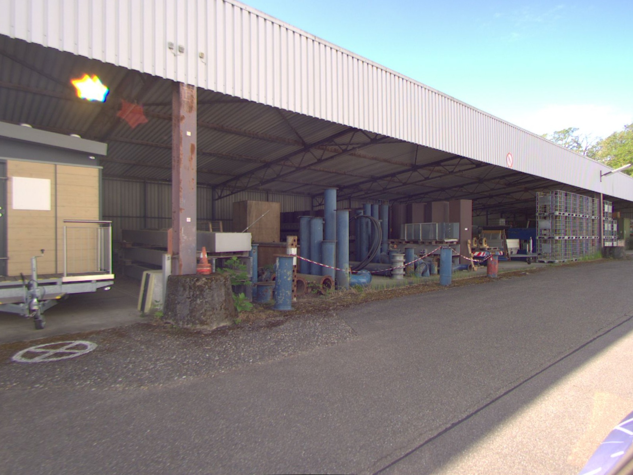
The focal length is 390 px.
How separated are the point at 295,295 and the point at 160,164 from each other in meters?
12.0

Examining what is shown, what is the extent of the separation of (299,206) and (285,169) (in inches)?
255

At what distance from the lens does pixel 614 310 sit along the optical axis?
7.47 meters

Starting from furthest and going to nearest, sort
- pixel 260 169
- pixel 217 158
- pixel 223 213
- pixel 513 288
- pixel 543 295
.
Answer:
pixel 223 213 → pixel 260 169 → pixel 217 158 → pixel 513 288 → pixel 543 295

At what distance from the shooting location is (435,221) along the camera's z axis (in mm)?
16203

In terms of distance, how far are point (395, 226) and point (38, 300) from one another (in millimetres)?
14665

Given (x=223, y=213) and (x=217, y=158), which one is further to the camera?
(x=223, y=213)

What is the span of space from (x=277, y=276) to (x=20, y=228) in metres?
4.57

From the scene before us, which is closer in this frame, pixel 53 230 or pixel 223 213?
pixel 53 230

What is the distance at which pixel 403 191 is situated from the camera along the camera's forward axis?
29574mm

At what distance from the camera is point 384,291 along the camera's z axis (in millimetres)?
9570

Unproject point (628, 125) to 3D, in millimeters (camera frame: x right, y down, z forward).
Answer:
(46909, -16183, 59326)

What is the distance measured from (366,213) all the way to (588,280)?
735cm

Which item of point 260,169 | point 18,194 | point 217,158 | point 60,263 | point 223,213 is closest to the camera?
point 18,194

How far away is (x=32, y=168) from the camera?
694cm

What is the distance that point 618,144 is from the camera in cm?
6126

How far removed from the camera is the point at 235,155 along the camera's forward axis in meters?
17.0

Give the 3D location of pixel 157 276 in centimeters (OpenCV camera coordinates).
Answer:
(-280, 66, 690)

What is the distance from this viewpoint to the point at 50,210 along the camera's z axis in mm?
7110

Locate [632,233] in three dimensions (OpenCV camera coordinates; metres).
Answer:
(29.27, -0.33, 36.78)

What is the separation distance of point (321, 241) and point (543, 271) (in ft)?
32.9

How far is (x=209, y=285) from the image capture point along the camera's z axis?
5.88 m

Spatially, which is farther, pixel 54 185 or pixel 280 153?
pixel 280 153
